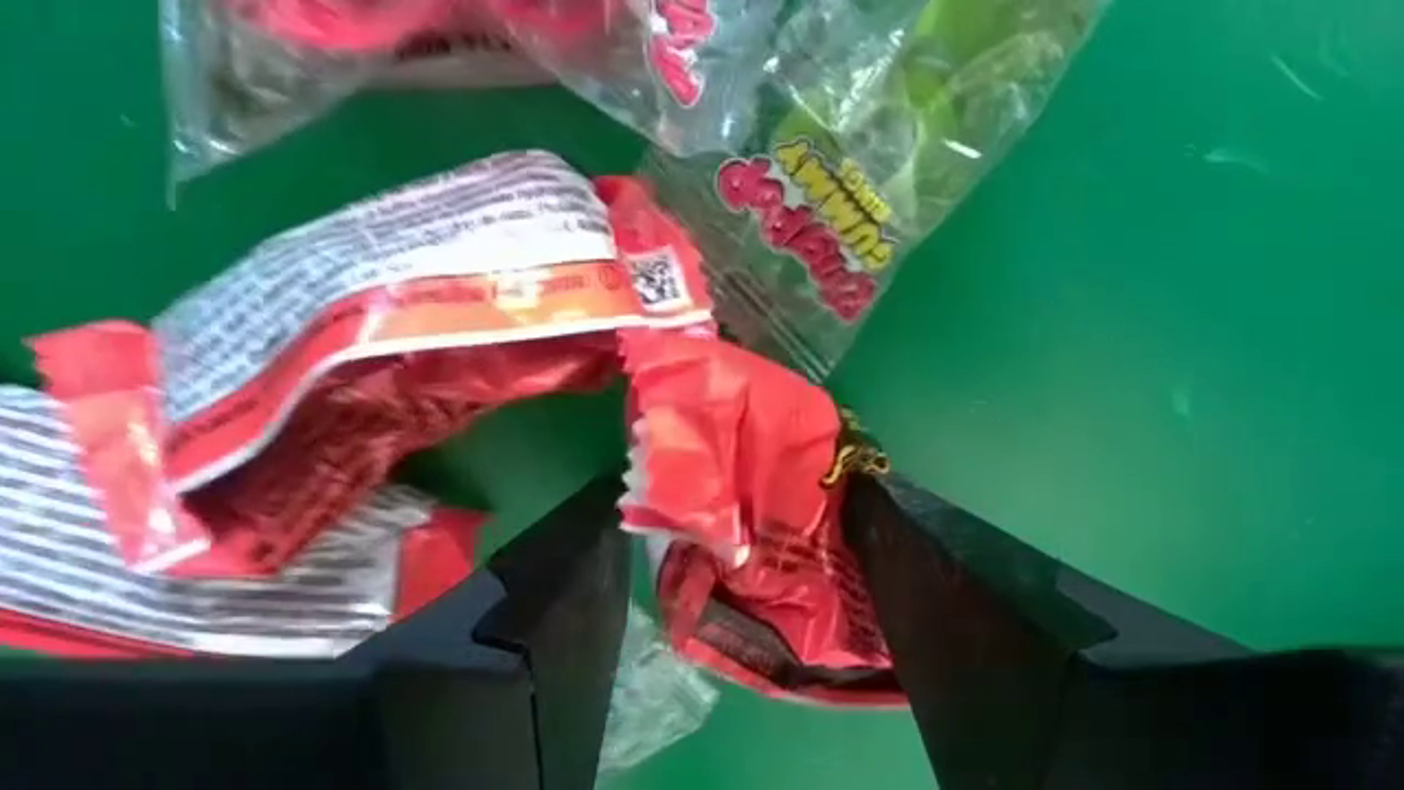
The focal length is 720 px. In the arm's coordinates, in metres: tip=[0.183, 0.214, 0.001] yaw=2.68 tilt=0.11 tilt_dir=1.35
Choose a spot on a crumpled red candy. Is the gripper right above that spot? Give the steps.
Crumpled red candy: pixel (736, 494)
Where the gripper would land: (767, 512)
Offset right in the picture ≈ -0.006 m
Offset up in the picture ≈ 0.015 m
Picture right, in the arm's axes = (cos(yaw), sin(yaw)) = (cos(2.68), sin(2.68)) = (-0.895, 0.445)
Picture up, in the arm's axes = (-sin(yaw), cos(yaw)) = (-0.445, -0.895)
Move = offset right × picture right + offset up × picture up = -0.006 × (-0.895, 0.445) + 0.015 × (-0.445, -0.895) = (-0.001, -0.016) m
Goal = tip + move = (0.183, 0.214) + (-0.001, -0.016) = (0.182, 0.198) m
Length of the move = √((-0.001)² + (-0.016)²) = 0.016 m
Lined up (within 0.02 m)? 0.016 < 0.02, so yes
